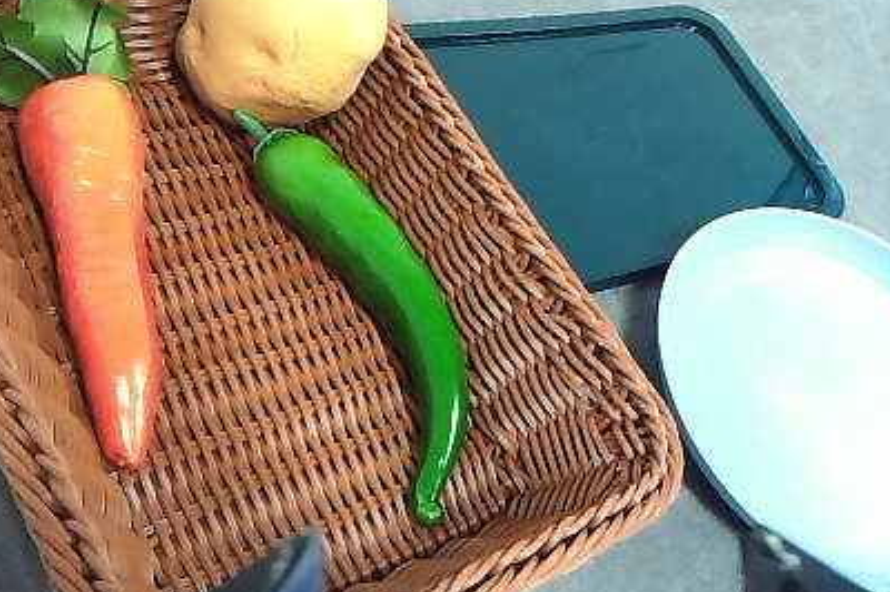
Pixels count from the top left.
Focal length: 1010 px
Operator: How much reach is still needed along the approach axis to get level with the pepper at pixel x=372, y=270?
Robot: 24.2 cm
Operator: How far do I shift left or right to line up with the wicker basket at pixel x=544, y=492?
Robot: 0.3 cm right
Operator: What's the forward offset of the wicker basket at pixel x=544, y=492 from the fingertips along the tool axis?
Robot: 20.6 cm
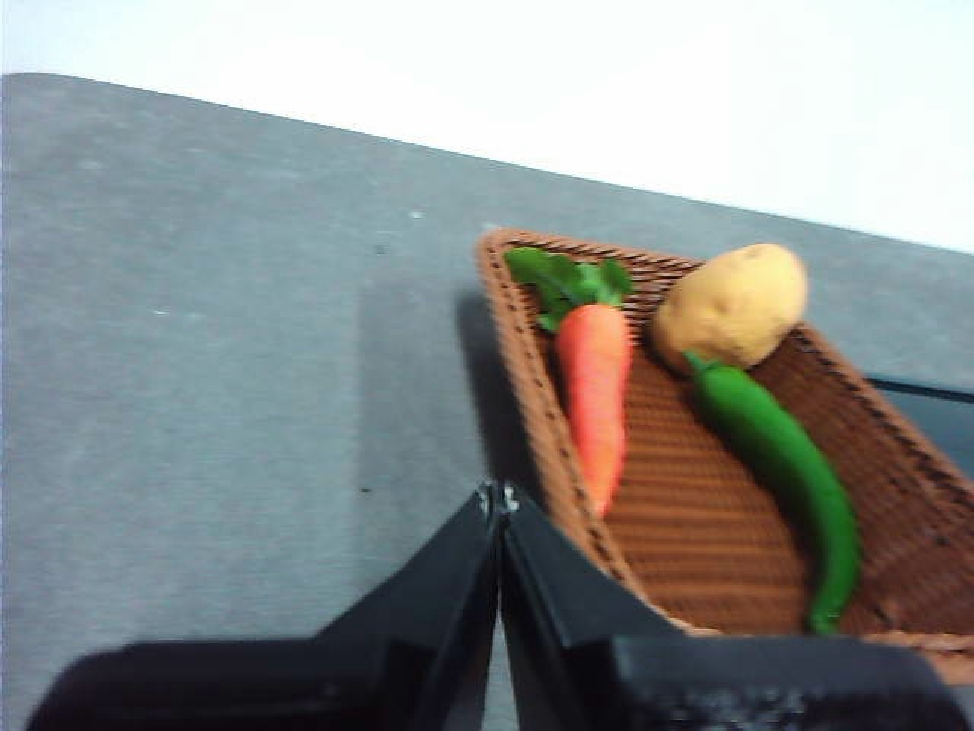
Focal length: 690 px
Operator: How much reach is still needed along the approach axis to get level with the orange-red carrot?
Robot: 18.5 cm
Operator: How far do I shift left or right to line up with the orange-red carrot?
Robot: 4.5 cm right
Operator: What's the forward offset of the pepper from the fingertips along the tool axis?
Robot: 17.6 cm
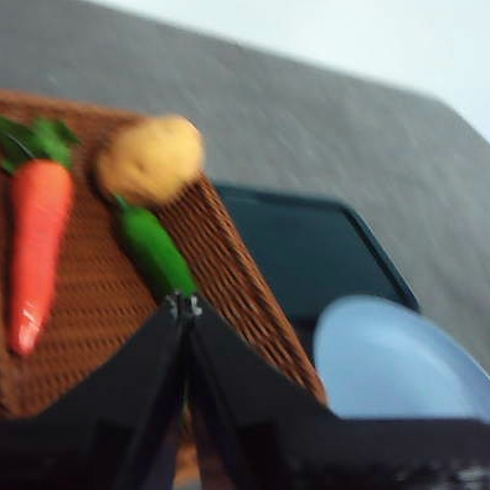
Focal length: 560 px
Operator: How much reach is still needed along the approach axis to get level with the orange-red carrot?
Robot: 19.4 cm
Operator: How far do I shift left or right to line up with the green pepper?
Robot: 2.3 cm left
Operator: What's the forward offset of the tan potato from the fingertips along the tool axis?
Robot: 27.7 cm
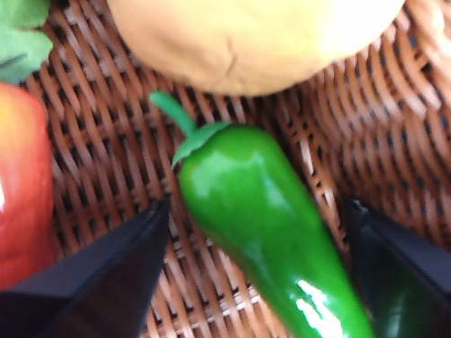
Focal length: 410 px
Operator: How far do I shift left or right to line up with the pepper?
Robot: 0.2 cm right
